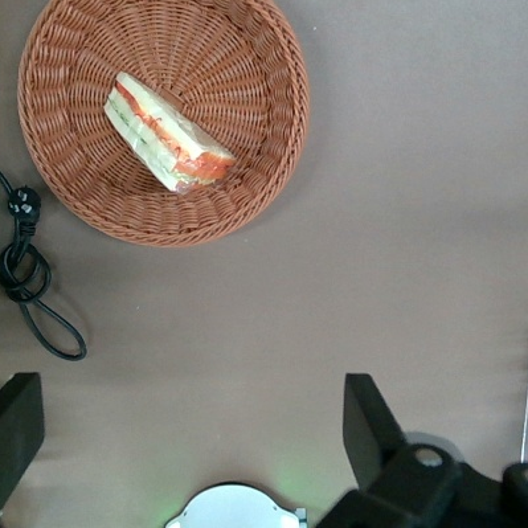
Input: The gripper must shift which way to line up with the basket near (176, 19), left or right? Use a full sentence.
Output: Horizontally, the basket near (176, 19) is offset from the gripper to the left.
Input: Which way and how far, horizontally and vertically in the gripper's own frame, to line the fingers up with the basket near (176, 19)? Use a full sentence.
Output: Aligning the claw with the basket near (176, 19) in the end effector's frame takes 1.8in to the left and 7.6in up.
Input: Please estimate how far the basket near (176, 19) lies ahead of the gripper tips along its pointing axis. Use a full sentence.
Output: Counting only the direction the gripper points, the basket near (176, 19) is ahead of the jaw tips by 15.8in.
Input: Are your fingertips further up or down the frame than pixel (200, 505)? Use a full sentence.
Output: The fingertips are further up in the frame.
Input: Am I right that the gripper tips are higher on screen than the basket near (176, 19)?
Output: No.
